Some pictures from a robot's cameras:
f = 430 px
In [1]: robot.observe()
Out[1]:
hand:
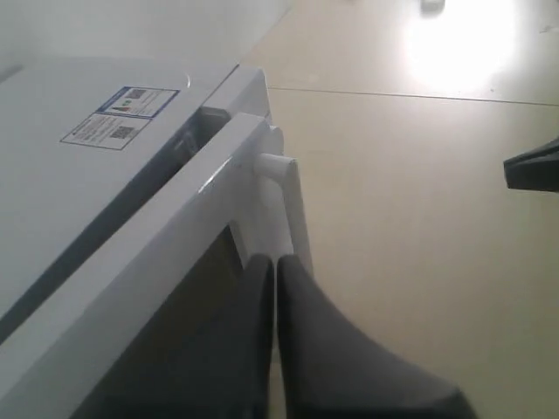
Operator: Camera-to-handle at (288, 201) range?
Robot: The camera is 34.6 cm from the handle at (288, 201).
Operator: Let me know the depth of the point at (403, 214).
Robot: 57.6 cm.
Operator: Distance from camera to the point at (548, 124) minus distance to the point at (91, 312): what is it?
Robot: 41.5 cm farther.
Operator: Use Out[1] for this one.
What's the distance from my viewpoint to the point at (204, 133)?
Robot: I'd say 37.6 cm.
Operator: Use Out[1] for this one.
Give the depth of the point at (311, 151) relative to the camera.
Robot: Somewhere near 70.7 cm.
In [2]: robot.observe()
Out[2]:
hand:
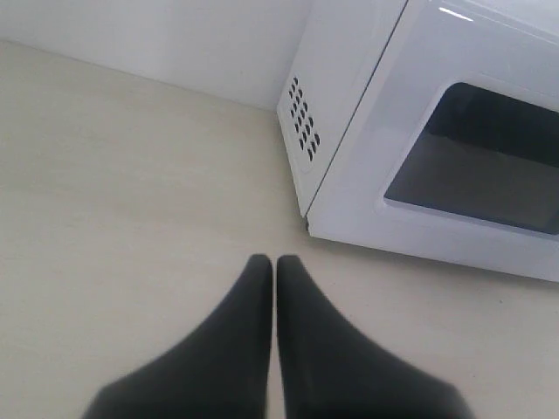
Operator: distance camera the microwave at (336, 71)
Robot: Around 42.1 cm.
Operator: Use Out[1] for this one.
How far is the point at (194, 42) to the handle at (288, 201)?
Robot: Somewhere around 55.8 cm.
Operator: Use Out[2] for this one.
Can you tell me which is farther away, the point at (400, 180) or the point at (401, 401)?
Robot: It's the point at (400, 180).
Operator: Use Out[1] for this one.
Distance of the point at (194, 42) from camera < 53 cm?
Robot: no
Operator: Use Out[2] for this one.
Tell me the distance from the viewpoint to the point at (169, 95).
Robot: Its depth is about 60.1 cm.
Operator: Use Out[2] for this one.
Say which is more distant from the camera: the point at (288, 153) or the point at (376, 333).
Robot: Farther: the point at (288, 153)
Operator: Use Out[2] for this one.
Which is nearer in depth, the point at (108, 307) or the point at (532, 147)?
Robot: The point at (108, 307) is closer.
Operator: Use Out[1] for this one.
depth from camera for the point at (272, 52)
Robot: It's about 100.3 cm away.
